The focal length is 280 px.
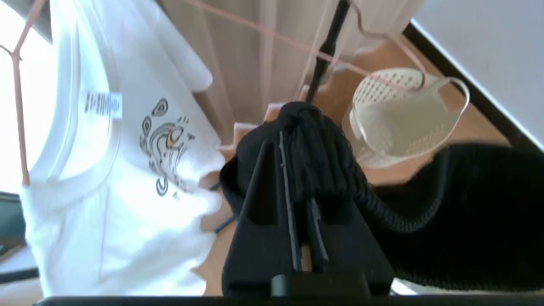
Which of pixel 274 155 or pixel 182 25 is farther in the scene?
pixel 182 25

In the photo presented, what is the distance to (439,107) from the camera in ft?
3.646

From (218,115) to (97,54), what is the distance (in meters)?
0.605

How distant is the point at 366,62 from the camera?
151.7 cm

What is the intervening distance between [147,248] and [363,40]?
136.3 centimetres

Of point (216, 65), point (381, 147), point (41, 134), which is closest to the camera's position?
point (41, 134)

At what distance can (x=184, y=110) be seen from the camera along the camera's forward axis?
52.8 centimetres

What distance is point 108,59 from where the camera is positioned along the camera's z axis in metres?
0.318

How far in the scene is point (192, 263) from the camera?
48.3cm

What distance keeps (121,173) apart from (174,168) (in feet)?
0.979

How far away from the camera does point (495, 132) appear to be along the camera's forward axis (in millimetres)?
1390

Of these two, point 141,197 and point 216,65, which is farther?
point 216,65

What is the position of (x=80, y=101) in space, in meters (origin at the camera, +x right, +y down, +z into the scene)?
(-0.194, -0.055, 0.272)

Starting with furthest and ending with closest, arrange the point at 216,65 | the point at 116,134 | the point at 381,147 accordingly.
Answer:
the point at 381,147
the point at 216,65
the point at 116,134

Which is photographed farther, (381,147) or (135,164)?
(381,147)

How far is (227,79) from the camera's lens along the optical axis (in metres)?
0.930

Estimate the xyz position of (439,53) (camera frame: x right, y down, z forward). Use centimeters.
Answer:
(86.2, -53.2, 142.9)

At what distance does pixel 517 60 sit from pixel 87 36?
1525 millimetres

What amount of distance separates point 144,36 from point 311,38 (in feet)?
2.095

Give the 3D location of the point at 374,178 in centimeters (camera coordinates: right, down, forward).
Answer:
(47.7, 10.4, 131.4)

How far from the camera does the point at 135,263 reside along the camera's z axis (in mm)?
354

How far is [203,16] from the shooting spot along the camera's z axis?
0.626 meters

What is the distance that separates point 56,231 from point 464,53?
1653mm
